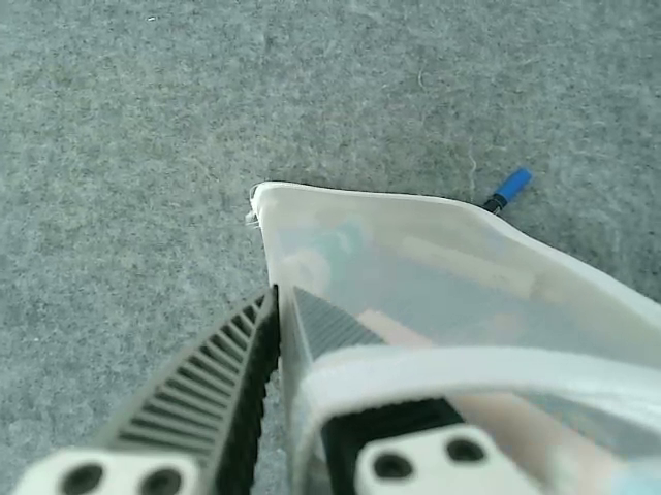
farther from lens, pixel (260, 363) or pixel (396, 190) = pixel (396, 190)
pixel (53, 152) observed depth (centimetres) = 27.6
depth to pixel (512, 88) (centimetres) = 29.0
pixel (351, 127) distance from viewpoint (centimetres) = 28.3
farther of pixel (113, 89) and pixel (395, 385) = pixel (113, 89)
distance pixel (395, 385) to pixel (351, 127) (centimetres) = 21.7
